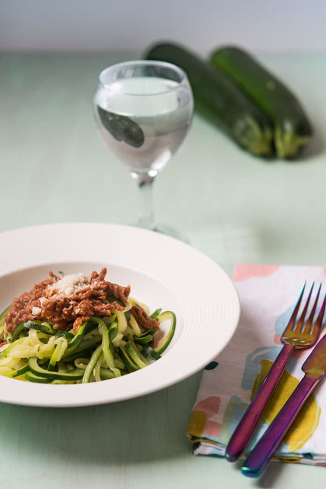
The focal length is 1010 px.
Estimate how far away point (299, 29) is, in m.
1.39
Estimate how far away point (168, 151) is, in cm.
83.9
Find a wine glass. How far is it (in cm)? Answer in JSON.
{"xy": [144, 122], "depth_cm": 81.6}
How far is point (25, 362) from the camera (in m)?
0.68
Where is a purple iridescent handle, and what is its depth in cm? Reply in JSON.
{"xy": [257, 406], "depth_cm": 64.7}
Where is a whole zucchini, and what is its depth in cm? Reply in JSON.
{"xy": [220, 99], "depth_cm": 112.1}
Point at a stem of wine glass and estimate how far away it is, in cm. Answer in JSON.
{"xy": [145, 200], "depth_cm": 89.0}
